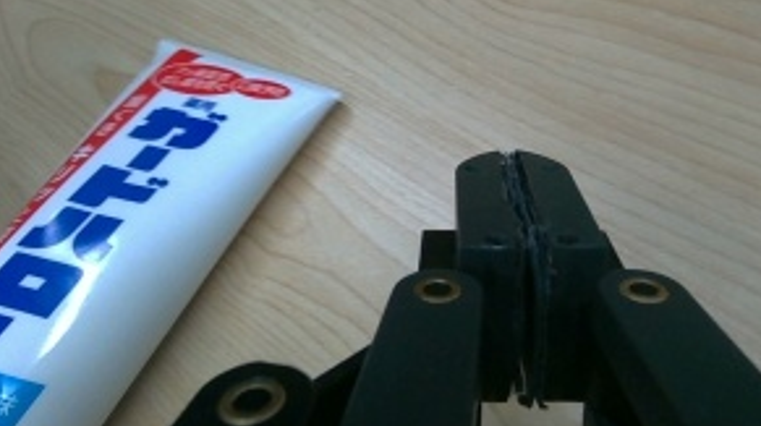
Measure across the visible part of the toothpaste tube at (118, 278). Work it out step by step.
Physical span ≈ 4.1 cm
Edge pixels: (25, 211), (173, 318)
Apparent span = sqrt((173 - 25)^2 + (318 - 211)^2) = 183 px
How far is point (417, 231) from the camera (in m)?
0.15
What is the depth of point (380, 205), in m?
0.15
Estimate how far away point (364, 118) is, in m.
0.17
